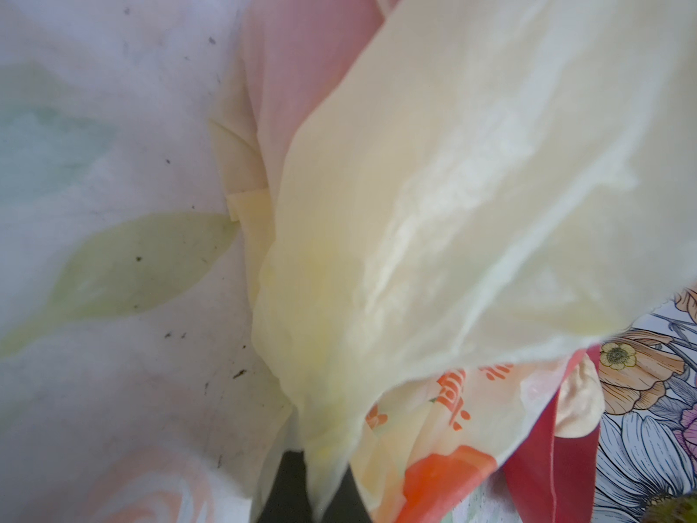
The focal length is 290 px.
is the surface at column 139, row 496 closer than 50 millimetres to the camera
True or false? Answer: False
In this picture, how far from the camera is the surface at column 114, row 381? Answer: Close to 76 millimetres.
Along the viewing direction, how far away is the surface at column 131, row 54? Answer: The depth is 76 millimetres.
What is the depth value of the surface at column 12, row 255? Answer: Estimated at 60 millimetres.
